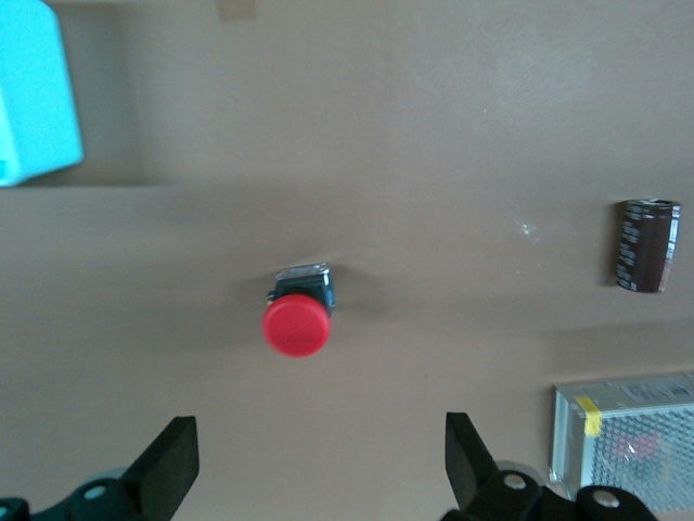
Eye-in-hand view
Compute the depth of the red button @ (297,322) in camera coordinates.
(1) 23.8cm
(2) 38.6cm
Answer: (1)
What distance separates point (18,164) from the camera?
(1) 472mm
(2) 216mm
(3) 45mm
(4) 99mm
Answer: (2)
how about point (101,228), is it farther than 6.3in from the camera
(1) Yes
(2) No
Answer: (1)
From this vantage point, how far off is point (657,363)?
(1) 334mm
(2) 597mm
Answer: (1)
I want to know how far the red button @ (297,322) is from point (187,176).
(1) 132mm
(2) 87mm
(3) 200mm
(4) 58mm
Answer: (1)
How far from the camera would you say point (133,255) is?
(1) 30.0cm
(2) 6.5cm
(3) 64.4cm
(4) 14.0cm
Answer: (1)
